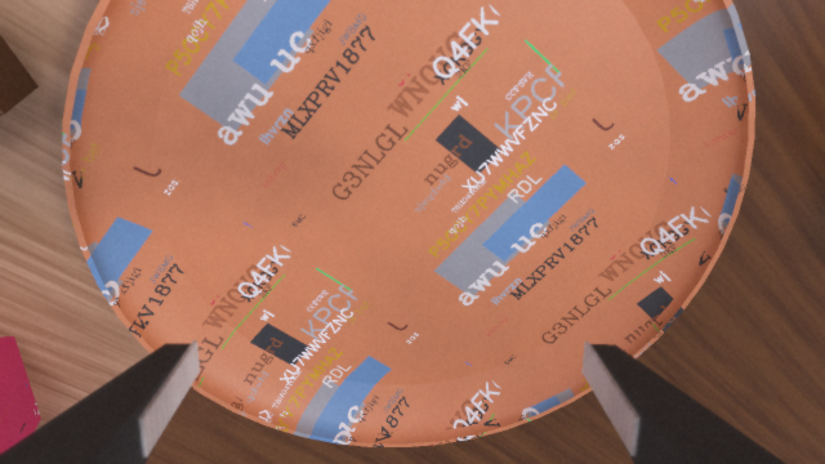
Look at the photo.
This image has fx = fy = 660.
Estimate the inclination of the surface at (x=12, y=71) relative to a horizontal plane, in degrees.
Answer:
90°
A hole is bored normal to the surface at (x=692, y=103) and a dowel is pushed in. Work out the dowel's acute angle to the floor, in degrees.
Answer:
68°
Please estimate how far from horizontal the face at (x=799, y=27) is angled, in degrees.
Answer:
0°
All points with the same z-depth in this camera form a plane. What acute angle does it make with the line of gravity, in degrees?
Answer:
59°
